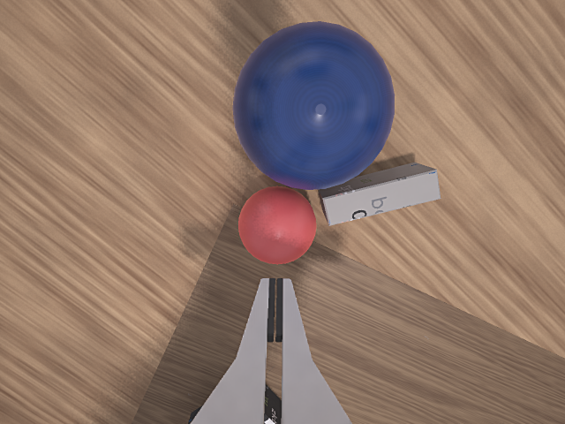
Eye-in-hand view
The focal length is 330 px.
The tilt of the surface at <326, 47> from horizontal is 37 deg.
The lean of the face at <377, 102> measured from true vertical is 53 deg.
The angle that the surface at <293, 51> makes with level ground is 37 deg.
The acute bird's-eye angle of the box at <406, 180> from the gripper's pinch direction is 16 deg.
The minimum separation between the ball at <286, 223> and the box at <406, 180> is 0.6cm.
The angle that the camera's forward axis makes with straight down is 16 deg.
